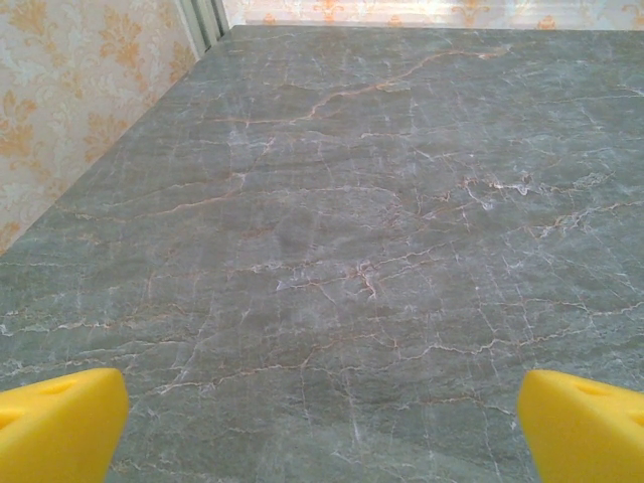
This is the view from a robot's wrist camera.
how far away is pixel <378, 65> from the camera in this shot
It's about 342 millimeters away.
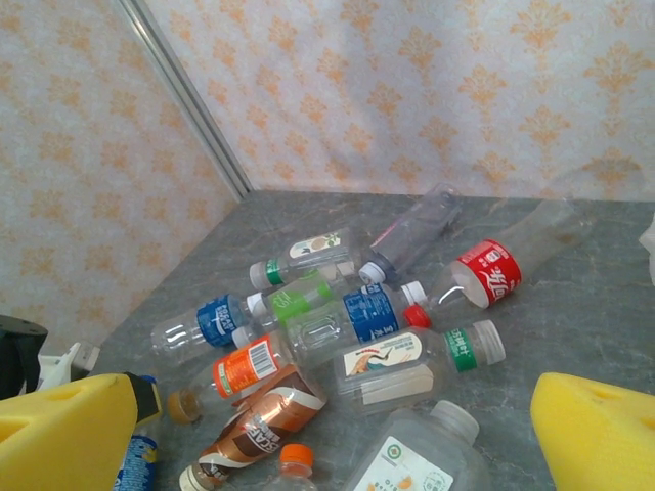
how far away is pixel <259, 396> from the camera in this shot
It's about 404 millimeters away.
